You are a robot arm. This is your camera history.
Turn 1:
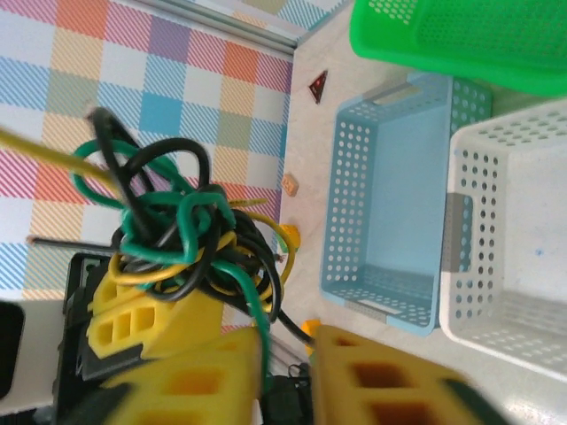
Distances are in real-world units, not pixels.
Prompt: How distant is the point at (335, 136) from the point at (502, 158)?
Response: Roughly 9.2in

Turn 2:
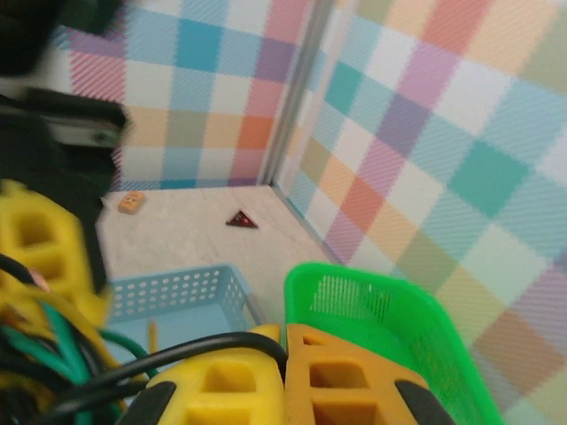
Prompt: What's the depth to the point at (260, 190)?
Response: Roughly 34.6in

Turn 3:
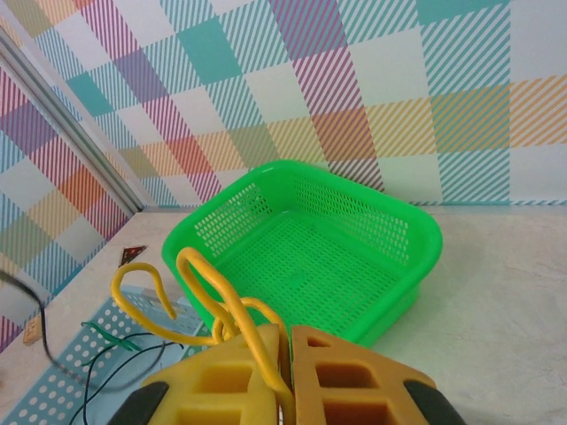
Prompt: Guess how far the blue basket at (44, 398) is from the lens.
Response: Roughly 17.7in

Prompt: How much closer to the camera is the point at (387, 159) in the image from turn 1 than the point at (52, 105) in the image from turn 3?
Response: 9.4in

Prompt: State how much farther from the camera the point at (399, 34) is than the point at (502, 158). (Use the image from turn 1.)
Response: Roughly 5.3in

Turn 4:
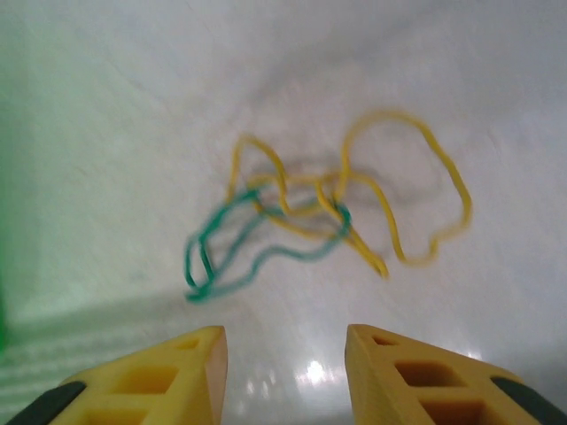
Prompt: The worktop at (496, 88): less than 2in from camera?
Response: No

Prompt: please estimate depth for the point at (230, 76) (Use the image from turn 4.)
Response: Roughly 5.8in

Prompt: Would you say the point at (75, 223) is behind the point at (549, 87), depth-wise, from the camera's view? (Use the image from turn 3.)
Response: Yes

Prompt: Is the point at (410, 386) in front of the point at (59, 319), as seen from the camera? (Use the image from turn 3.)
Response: Yes

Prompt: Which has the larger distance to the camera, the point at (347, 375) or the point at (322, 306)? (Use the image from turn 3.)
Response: The point at (322, 306)

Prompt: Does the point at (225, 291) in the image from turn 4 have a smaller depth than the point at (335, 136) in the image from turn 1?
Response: Yes

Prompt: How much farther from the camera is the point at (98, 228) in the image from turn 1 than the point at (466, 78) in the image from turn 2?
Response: 8.3in

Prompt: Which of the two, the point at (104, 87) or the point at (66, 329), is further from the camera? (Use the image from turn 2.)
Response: The point at (104, 87)

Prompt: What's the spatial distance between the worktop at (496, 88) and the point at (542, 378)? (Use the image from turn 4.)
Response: Roughly 4.8in

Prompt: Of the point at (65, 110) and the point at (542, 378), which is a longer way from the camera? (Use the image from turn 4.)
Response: The point at (65, 110)

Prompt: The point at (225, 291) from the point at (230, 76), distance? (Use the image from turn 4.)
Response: Roughly 4.0in

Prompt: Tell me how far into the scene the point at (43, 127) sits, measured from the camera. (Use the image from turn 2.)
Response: Roughly 4.4in

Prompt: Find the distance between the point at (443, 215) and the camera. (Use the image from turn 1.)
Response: Roughly 13.9in

